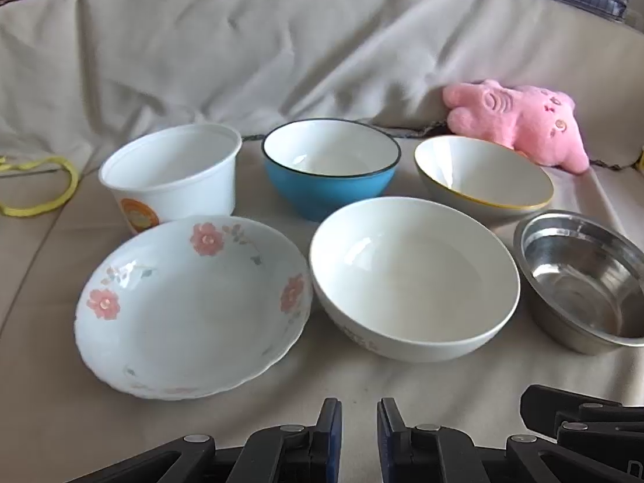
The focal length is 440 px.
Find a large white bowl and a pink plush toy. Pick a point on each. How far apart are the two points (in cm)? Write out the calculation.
Large white bowl: pixel (413, 280), depth: about 38.6 cm
Pink plush toy: pixel (518, 119), depth: about 58.4 cm
Difference in the image plane: about 32.0 cm
Depth difference = 58.4 - 38.6 = 19.8 cm
Total distance = sqrt(difference in the image plane^2 + depth difference^2) = sqrt(32.0^2 + 19.8^2) = 37.6 cm
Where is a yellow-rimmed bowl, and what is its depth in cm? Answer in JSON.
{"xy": [483, 178], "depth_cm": 48.4}
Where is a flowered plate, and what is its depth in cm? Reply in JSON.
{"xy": [191, 309], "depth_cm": 34.2}
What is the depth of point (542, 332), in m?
0.364
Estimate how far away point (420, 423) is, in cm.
29.7
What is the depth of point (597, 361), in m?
0.350
